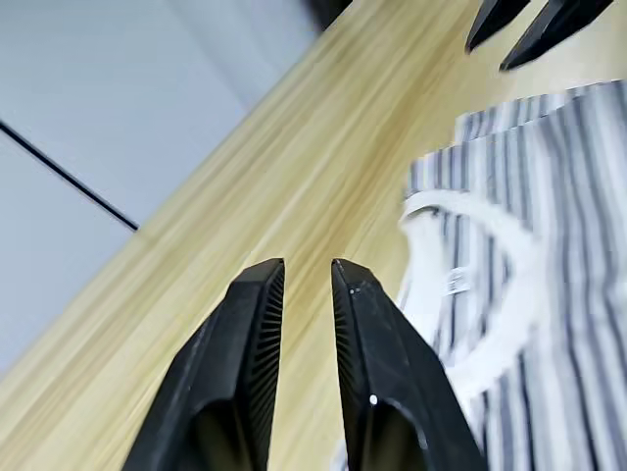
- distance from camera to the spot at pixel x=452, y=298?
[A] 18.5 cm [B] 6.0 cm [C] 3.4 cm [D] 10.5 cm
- [A]
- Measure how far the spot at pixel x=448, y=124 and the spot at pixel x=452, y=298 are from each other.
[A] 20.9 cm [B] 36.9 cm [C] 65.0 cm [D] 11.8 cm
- [A]
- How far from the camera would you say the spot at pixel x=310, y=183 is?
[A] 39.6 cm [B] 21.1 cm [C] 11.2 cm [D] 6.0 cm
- [A]
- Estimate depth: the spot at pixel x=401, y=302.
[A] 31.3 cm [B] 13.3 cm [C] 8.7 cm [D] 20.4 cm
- [D]
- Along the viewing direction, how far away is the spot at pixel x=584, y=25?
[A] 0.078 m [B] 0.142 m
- [B]
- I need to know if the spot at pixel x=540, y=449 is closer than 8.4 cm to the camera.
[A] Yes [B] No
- [B]
